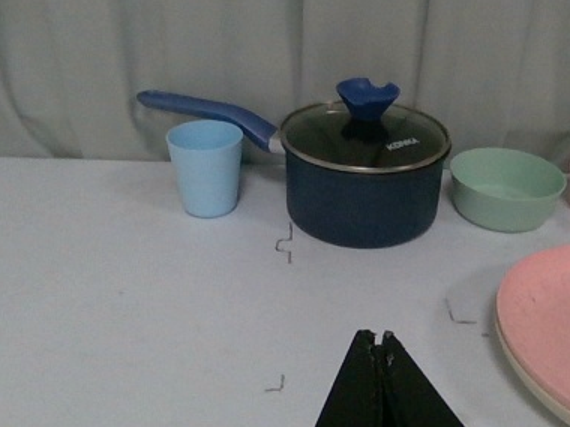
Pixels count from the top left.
estimated depth of pixel x=212, y=0: 0.601 m
pixel x=15, y=390 range from camera: 0.435 m
estimated 3D distance, pixel x=402, y=23 to pixel x=8, y=372: 0.478 m
